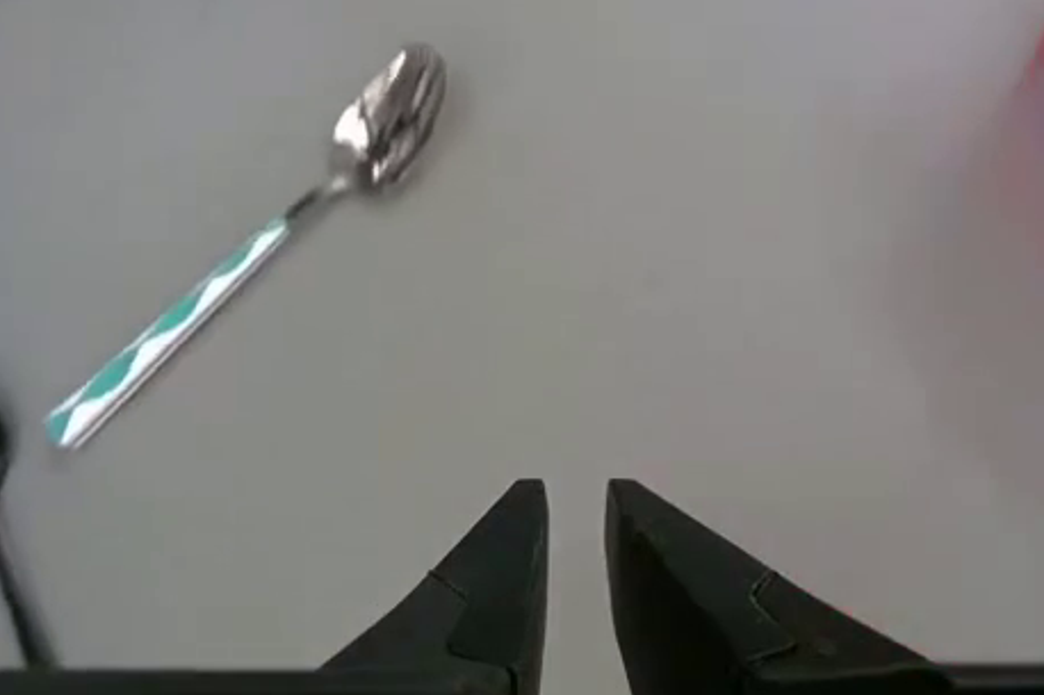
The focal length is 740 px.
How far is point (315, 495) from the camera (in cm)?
25.9
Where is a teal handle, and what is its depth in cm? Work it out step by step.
Position in the image: (80, 415)
Opposite edges: (53, 440), (285, 221)
Span in pixels = √((285 - 53)² + (440 - 221)²) = 319 px
Actual span ≈ 12.4 cm
Depth = focal length × actual span / span in pixels = 740 × 12.4 / 319 = 28.8 cm
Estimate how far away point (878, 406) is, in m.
0.219
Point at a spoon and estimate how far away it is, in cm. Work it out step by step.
Position in the image: (384, 124)
Opposite edges: (121, 407), (443, 72)
Span in pixels = √((443 - 121)² + (407 - 72)²) = 465 px
Actual span ≈ 17.8 cm
Depth = focal length × actual span / span in pixels = 740 × 17.8 / 465 = 28.3 cm
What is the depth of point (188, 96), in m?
0.319
